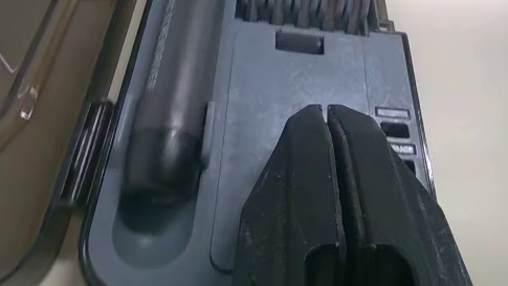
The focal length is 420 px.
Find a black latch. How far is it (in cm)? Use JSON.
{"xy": [91, 141], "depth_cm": 10.3}
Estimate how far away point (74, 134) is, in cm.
10.4
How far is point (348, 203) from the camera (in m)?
0.063
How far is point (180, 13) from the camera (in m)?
0.117
